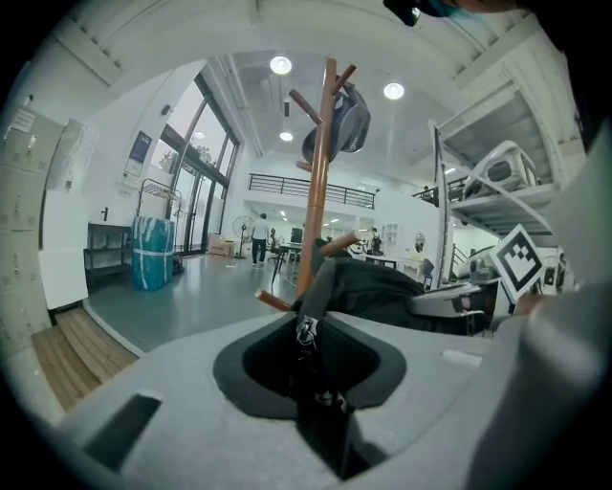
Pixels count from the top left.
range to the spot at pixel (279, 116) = 380 centimeters.
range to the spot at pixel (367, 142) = 437 centimeters.
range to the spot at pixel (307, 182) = 593 centimeters.
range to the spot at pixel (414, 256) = 392 centimeters.
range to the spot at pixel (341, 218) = 574 centimeters.
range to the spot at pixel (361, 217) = 571 centimeters.
